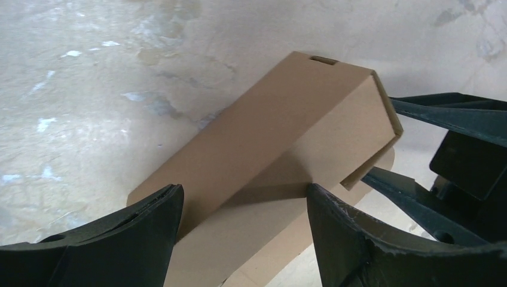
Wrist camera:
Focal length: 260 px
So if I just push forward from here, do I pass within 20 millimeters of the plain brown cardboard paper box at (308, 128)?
no

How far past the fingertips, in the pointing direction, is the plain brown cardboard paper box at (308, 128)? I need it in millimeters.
14 millimeters

